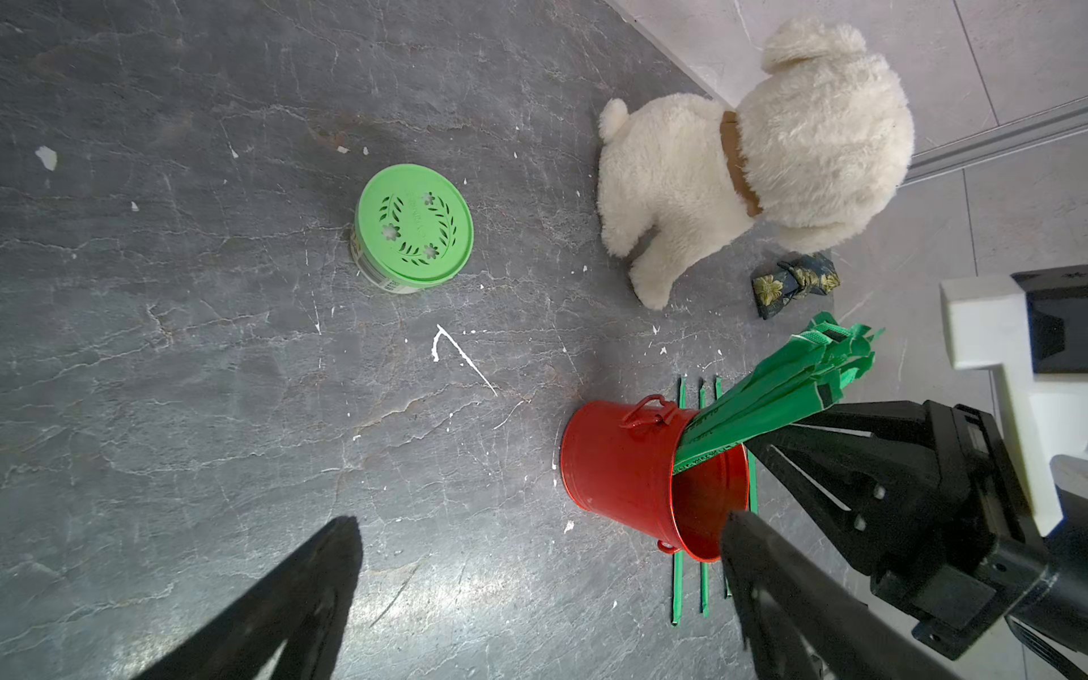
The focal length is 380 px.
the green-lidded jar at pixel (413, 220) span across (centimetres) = 6.7
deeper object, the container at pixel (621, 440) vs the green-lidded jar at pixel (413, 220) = container
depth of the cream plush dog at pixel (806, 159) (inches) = 10.6
